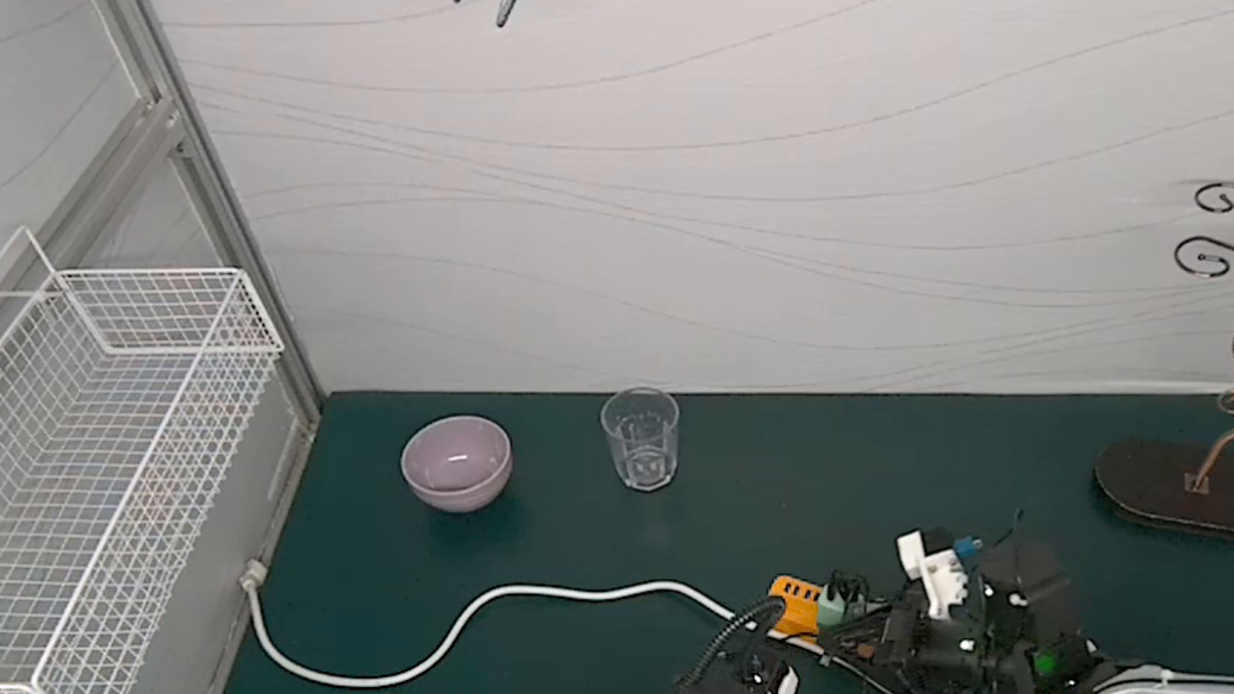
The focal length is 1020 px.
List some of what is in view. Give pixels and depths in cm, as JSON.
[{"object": "pink bowl", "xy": [459, 465], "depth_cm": 113.0}, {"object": "clear glass cup", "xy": [642, 423], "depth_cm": 116.0}]
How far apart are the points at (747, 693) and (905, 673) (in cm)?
19.8
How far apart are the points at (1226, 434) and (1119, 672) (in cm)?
46.2
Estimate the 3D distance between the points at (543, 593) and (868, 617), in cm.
37.3
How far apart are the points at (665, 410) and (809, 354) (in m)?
0.198
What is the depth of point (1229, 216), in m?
0.953
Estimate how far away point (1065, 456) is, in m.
1.157
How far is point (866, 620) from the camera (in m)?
0.859
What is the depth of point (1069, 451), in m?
1.167
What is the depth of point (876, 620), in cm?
85.1
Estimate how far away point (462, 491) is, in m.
1.067
